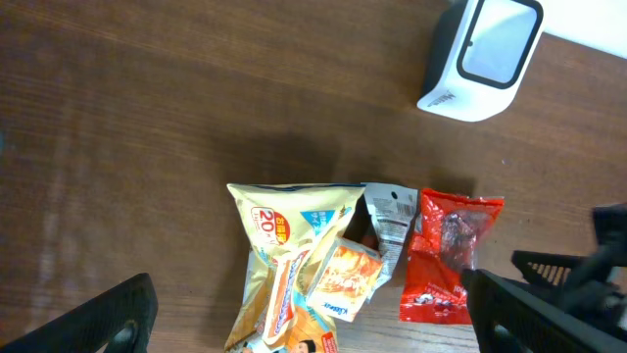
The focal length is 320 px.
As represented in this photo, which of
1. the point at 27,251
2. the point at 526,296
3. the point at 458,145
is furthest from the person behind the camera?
the point at 458,145

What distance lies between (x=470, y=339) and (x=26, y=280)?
49.6 centimetres

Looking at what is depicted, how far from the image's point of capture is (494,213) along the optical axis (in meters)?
0.362

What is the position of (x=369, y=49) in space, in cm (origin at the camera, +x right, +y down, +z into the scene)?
(6.5, -15.0, 37.3)

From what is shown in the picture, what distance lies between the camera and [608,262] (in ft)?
0.728

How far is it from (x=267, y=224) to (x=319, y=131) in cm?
13.3

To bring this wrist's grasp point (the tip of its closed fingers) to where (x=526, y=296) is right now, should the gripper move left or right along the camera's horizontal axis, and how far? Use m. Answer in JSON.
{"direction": "right", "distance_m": 0.053}

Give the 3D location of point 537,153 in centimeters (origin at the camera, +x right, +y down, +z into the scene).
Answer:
(29.9, -3.2, 42.2)

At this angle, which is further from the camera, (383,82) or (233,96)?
(383,82)

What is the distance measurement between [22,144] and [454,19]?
0.463m

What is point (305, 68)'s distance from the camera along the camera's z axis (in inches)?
14.06

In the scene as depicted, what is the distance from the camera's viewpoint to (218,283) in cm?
33.8

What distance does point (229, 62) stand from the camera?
340 millimetres

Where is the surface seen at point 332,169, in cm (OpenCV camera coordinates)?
(2.1, -0.9, 36.3)

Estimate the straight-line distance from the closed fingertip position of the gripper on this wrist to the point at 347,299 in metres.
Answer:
0.241

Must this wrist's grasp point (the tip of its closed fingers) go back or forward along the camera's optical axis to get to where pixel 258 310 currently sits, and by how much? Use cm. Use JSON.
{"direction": "forward", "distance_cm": 20.8}

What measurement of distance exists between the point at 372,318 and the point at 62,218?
34.6 centimetres

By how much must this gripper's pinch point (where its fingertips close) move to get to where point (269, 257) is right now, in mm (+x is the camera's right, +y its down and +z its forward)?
(-38, 37, 186)

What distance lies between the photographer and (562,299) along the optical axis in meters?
0.223

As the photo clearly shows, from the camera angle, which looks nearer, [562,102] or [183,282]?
[183,282]

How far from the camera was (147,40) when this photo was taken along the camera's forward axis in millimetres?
323

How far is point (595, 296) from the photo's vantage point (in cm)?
22.4

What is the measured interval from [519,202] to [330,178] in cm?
26.0

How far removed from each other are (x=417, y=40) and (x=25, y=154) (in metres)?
0.436

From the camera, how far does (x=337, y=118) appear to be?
14.36 inches

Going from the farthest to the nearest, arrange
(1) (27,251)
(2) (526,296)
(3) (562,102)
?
(3) (562,102)
(1) (27,251)
(2) (526,296)

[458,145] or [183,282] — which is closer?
[183,282]
